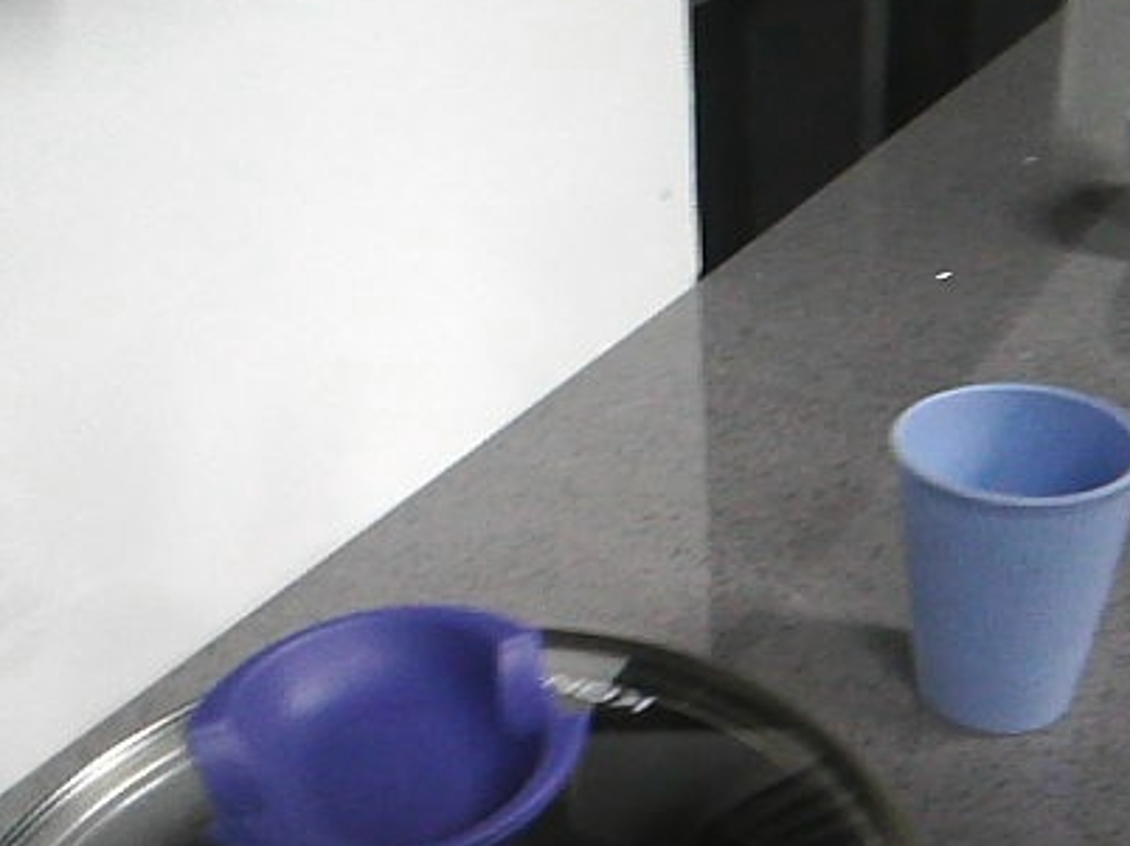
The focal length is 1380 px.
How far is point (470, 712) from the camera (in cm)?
22.6
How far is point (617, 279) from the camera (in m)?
0.76
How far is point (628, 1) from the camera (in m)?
0.70
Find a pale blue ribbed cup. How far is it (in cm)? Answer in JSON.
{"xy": [1013, 563], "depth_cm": 44.5}
